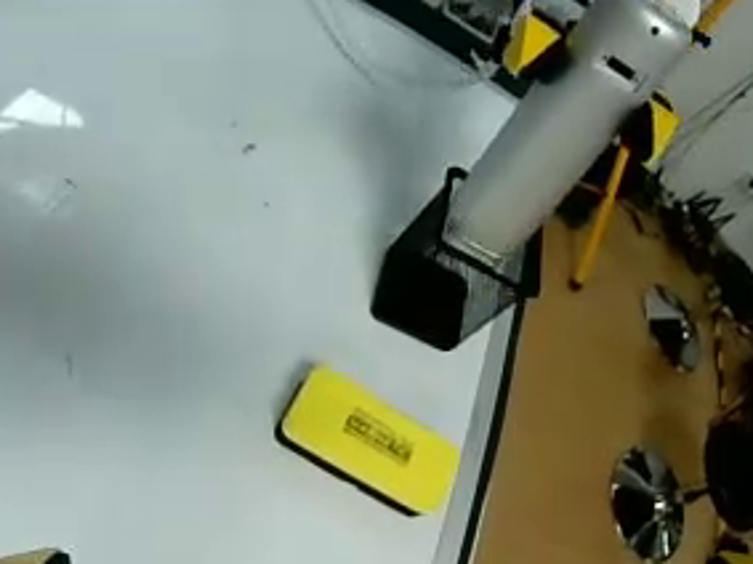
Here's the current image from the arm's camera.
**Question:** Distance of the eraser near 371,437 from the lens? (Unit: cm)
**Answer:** Around 33.8cm.

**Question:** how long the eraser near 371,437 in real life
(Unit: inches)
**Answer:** 4.6in, roughly.

